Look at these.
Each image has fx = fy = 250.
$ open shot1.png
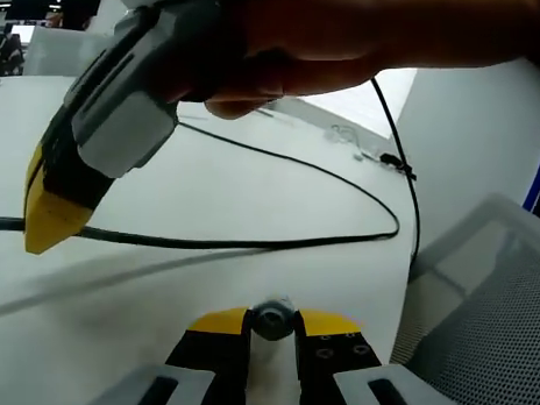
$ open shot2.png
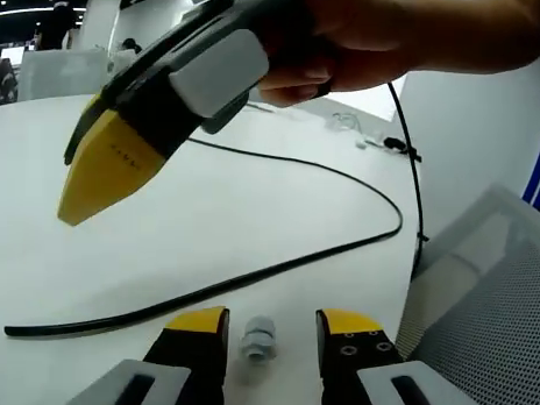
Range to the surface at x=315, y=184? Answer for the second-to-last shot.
Estimated at 45.7cm.
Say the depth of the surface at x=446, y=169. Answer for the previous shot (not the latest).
Roughly 191.4cm from the viewpoint.
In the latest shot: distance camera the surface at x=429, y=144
I'd say 197.1cm.
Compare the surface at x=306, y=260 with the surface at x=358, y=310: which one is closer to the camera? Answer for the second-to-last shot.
Going with the surface at x=358, y=310.
